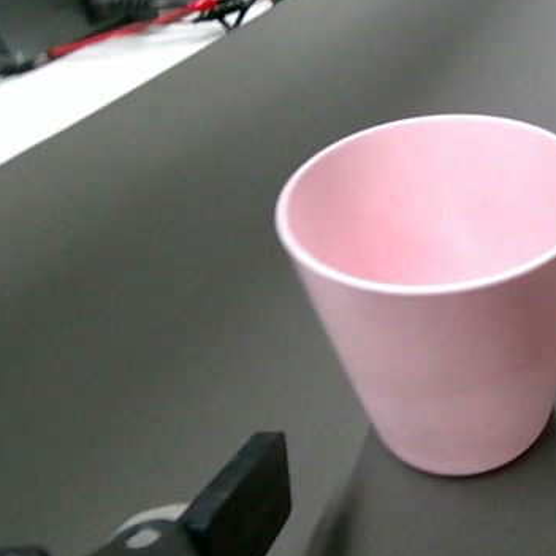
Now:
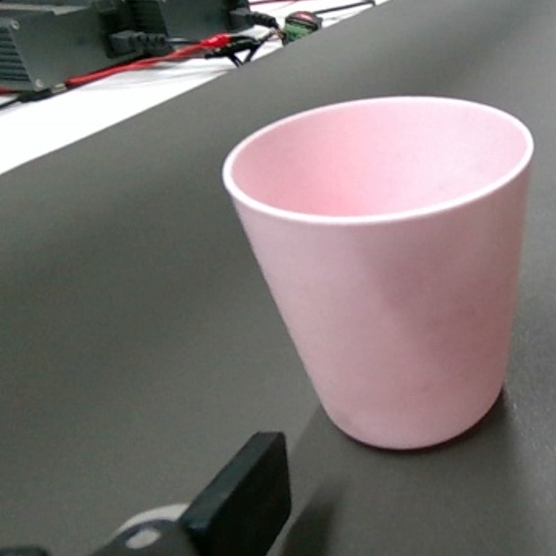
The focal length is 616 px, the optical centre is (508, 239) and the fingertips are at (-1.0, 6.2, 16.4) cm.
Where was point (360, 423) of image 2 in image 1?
[421, 456]
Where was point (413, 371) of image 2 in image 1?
[477, 412]
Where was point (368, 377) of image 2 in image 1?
[432, 419]
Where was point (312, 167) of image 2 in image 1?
[361, 200]
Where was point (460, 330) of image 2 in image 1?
[523, 373]
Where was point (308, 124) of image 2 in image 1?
[350, 152]
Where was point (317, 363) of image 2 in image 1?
[379, 406]
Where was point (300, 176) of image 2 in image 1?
[349, 212]
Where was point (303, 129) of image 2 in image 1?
[346, 158]
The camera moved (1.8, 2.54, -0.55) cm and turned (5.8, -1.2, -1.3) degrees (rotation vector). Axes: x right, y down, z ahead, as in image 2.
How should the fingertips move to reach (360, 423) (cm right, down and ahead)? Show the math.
In image 1: (421, 456)
Lens distortion: small
Corrected for the turn = (421, 456) rotated by (-5.8, 1.2, 1.3) degrees = (425, 526)
Shift in y = 526 - 423 = 103 px
Pixels from centre = 526 - 239 = 287 px
Depth = (focal length * move down - pixels from centre * move ahead) / shift = (616 * 2.54 - 287 * (-0.55)) / 103 = (1564.64 - (-157.85)) / 103 = 1722.49 / 103 = 16.7 cm
Right of the camera = (x - centre x) * depth / focal length = (360 - 508) * 16.7 / 616 = -4.0 cm
Down from the camera = (y - centre y) * depth / focal length = (423 - 239) * 16.7 / 616 = 5.0 cm
From the fingertips = (right, down, depth) - fingertips = (-4.0, 5.0, 16.7) - (-1.0, 6.2, 16.4) = (-3.0, -1.2, 0.3) cm
Is that point where the fingertips would close? maybe
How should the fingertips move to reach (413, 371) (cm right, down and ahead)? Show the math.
In image 1: (477, 412)
Lens distortion: small
Corrected for the turn = (477, 412) rotated by (-5.8, 1.2, 1.3) degrees = (484, 481)
Shift in y = 481 - 371 = 110 px
Pixels from centre = 481 - 239 = 242 px
Depth = (focal length * move down - pixels from centre * move ahead) / shift = (616 * 2.54 - 242 * (-0.55)) / 110 = (1564.64 - (-133.1)) / 110 = 1697.74 / 110 = 15.4 cm
Right of the camera = (x - centre x) * depth / focal length = (413 - 508) * 15.4 / 616 = -2.4 cm
Down from the camera = (y - centre y) * depth / focal length = (371 - 239) * 15.4 / 616 = 3.3 cm
From the fingertips = (right, down, depth) - fingertips = (-2.4, 3.3, 15.4) - (-1.0, 6.2, 16.4) = (-1.4, -2.9, -1.0) cm
Is that point where the fingertips would close? no
